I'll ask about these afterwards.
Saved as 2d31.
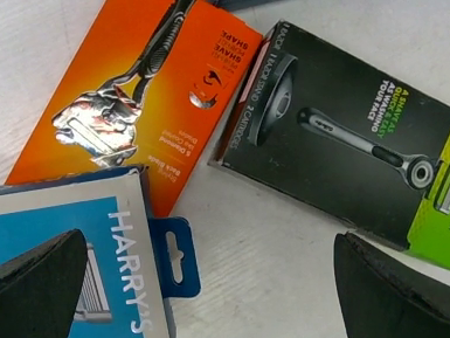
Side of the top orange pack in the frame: left.
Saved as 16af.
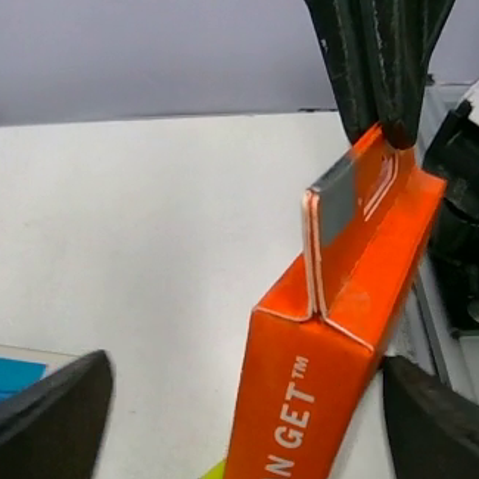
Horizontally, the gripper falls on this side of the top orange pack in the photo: left
